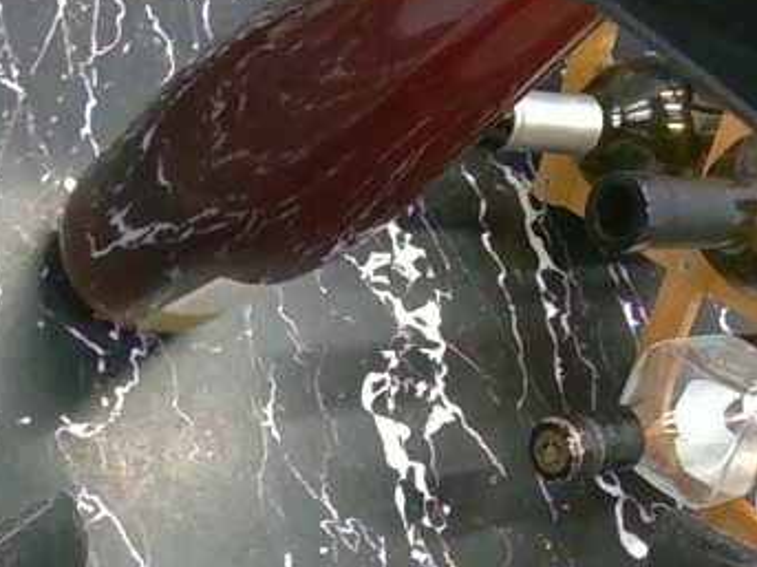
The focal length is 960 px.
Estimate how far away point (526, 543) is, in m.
0.485
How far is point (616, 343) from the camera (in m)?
0.560
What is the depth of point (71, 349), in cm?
37.9
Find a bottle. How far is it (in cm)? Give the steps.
Location: (296, 137)
Edge pixels: (240, 29), (387, 220)
Size in pixels = sqrt((387 - 240)^2 + (220 - 29)^2) = 241 px
True size: about 6.5 cm
Distance = focal length * true size / size in pixels = 960 * 6.5 / 241 = 25.9 cm
